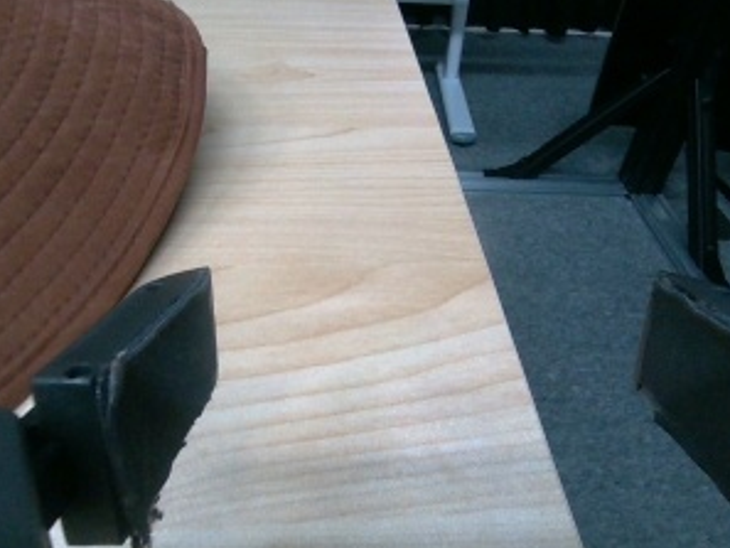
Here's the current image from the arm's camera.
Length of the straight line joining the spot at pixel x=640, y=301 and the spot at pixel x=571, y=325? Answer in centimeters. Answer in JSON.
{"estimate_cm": 17.5}

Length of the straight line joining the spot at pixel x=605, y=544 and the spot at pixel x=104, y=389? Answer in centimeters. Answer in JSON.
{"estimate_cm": 81.9}

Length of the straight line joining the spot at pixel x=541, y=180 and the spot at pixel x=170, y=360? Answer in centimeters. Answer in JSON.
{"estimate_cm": 137.7}

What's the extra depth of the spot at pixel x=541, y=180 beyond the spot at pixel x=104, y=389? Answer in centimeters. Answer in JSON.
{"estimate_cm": 128.3}

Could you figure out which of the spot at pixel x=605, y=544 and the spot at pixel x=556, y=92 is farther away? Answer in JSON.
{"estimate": "spot at pixel x=556, y=92"}

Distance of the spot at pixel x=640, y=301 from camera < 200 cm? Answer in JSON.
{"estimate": true}

